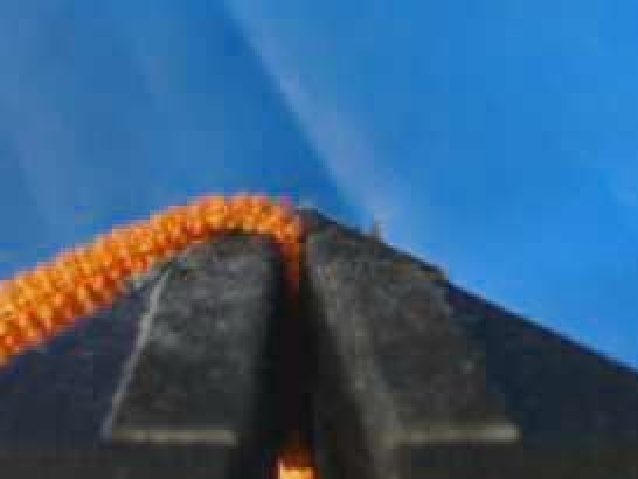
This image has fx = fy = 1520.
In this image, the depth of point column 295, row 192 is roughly 27 cm.
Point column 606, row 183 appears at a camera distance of 27 cm.
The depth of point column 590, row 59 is 28 cm.
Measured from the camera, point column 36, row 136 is 27 cm away.
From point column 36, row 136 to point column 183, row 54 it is 3 cm.
